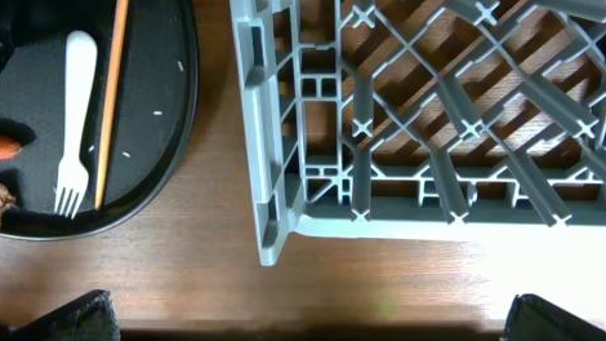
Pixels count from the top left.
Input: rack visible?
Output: Yes.
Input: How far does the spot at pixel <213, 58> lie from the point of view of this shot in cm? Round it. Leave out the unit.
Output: 30
